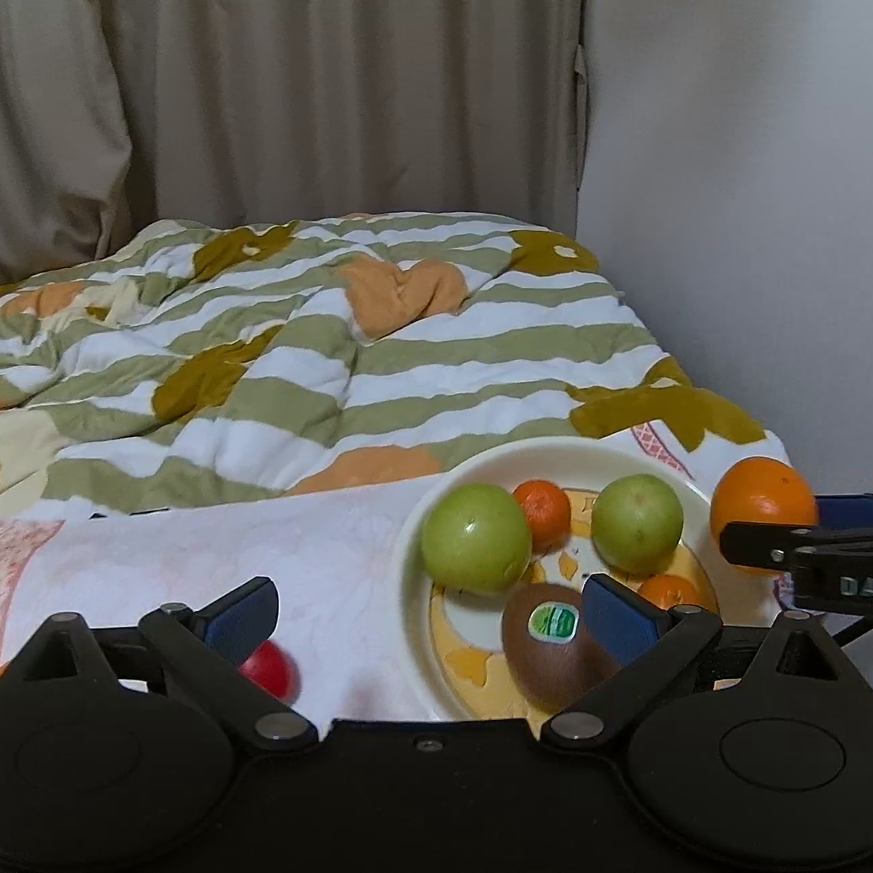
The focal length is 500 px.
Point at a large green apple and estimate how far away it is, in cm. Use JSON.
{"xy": [476, 534], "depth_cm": 22.9}
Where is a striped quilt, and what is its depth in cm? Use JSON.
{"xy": [203, 364], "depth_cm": 65.4}
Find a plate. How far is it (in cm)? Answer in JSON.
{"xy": [450, 653], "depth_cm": 23.4}
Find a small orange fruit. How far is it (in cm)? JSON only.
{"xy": [547, 508], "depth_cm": 26.0}
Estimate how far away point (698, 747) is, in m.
0.051
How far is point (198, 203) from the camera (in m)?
1.073
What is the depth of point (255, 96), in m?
0.907
